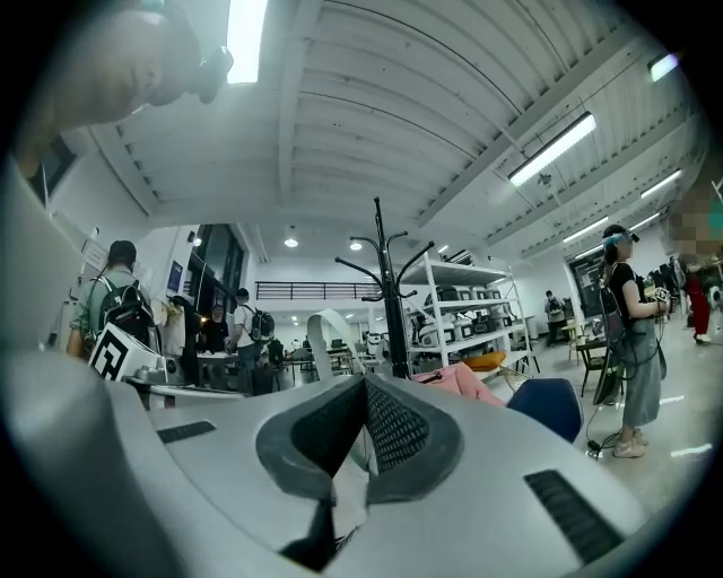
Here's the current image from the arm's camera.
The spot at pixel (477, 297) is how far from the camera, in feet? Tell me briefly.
From where the picture was taken, the spot at pixel (477, 297) is about 6.7 feet away.
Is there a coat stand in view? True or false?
true
